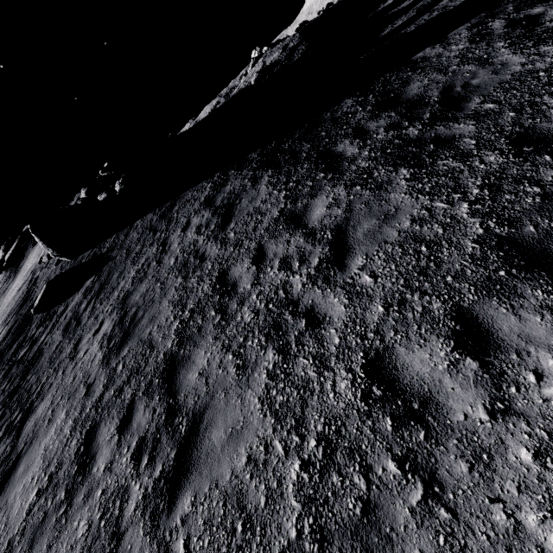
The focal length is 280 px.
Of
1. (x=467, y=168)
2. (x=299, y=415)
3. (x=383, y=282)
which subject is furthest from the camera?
(x=467, y=168)

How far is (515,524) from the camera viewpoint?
2.04m

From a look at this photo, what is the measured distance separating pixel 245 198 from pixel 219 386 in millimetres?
5375

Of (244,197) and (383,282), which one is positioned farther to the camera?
(244,197)

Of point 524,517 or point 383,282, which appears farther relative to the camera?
point 383,282

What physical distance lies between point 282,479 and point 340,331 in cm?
189

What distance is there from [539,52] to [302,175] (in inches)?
195

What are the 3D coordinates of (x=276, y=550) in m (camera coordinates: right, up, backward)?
(0.00, -2.72, -2.75)

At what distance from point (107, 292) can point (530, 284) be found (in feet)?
36.2

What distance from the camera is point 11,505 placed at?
18.5 ft

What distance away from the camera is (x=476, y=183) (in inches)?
162

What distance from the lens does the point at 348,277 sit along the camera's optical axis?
4352 millimetres

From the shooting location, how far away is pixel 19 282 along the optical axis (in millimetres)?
19078

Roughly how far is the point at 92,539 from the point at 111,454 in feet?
3.78

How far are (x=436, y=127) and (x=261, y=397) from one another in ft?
19.6

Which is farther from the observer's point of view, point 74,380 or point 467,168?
point 74,380

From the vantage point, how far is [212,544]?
10.2 feet

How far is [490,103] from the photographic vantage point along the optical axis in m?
5.06

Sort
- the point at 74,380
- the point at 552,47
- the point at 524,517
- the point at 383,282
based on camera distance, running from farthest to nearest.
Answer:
the point at 74,380 > the point at 552,47 > the point at 383,282 > the point at 524,517

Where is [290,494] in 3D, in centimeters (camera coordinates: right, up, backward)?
(15, -235, -298)

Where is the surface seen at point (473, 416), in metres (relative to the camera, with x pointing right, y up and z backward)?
(1.81, -1.29, -2.55)

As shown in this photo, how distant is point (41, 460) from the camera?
19.6 ft

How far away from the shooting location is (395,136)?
6.06 meters
